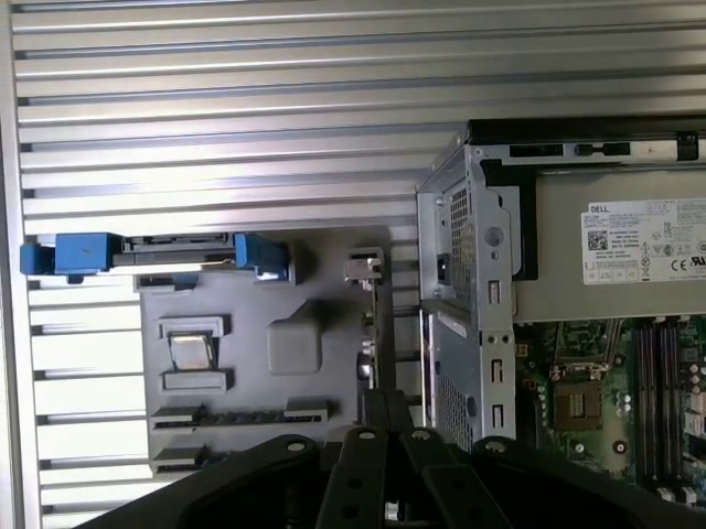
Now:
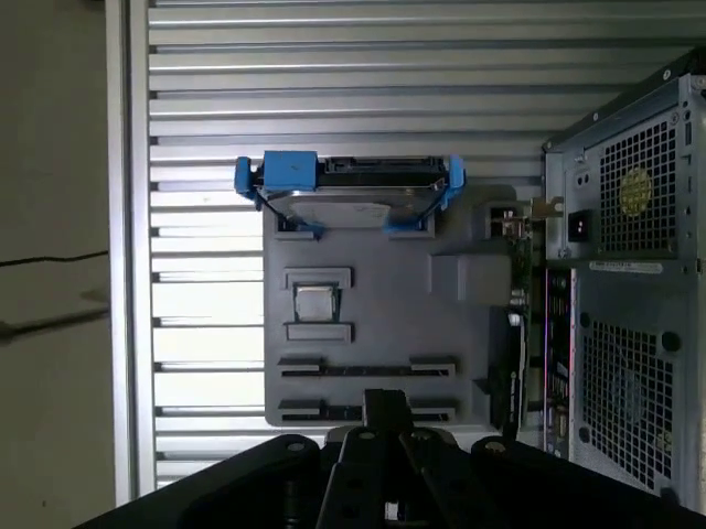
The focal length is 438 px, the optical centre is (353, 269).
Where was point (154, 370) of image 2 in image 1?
[38, 424]
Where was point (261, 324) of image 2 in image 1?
[143, 373]
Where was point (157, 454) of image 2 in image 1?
[43, 508]
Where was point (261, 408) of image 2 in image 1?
[146, 456]
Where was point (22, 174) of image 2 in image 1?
out of view
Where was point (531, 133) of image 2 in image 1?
[403, 173]
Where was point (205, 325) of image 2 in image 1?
[87, 376]
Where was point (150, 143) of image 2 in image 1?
[24, 197]
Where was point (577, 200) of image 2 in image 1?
[442, 241]
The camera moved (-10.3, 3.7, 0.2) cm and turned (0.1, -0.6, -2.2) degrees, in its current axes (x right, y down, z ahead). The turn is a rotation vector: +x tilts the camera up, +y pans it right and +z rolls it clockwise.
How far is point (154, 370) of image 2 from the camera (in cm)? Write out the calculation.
Same point in image 1: (38, 424)
Lens distortion: small
Corrected for the turn = (38, 424) rotated by (-0.1, 0.6, 2.2) degrees = (39, 412)
Shift in x = 39 - 154 = -115 px
Pixels from centre = 39 - 353 = -314 px
Depth = (focal length * move right - pixels from centre * move ahead) / shift = (438 * (-10.3) - (-314) * 0.2) / (-115) = (-4511.4 - (-62.8)) / (-115) = -4448.6 / (-115) = 38.7 cm
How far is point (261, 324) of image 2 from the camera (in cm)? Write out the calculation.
Same point in image 1: (143, 373)
Lens distortion: small
Corrected for the turn = (143, 373) rotated by (-0.1, 0.6, 2.2) degrees = (145, 365)
Shift in x = 145 - 261 = -116 px
Pixels from centre = 145 - 353 = -208 px
Depth = (focal length * move right - pixels from centre * move ahead) / shift = (438 * (-10.3) - (-208) * 0.2) / (-116) = (-4511.4 - (-41.6)) / (-116) = -4469.8 / (-116) = 38.5 cm
